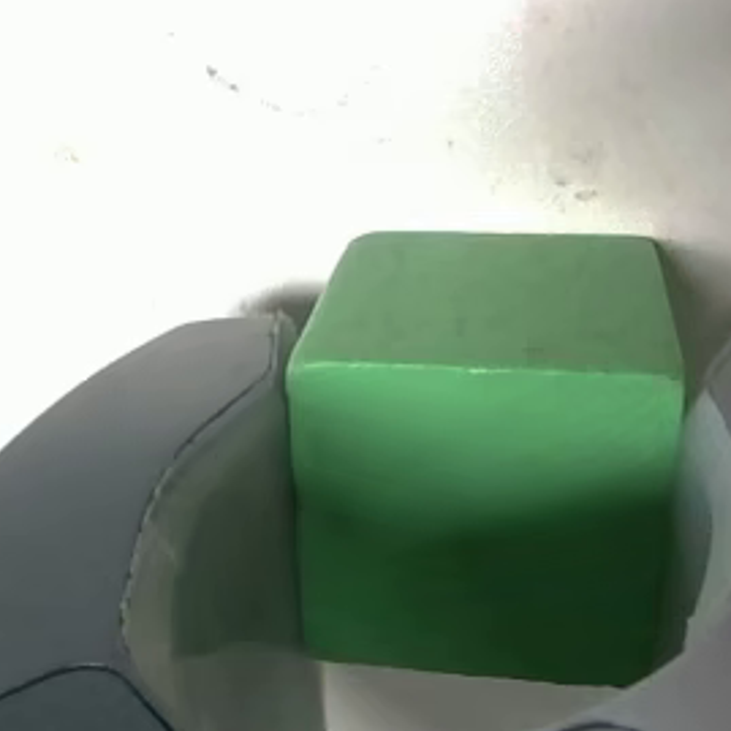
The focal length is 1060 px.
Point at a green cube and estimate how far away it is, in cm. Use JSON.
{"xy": [490, 455], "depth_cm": 10.4}
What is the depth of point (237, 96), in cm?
13.7
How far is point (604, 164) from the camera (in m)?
0.13
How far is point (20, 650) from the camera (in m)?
0.08
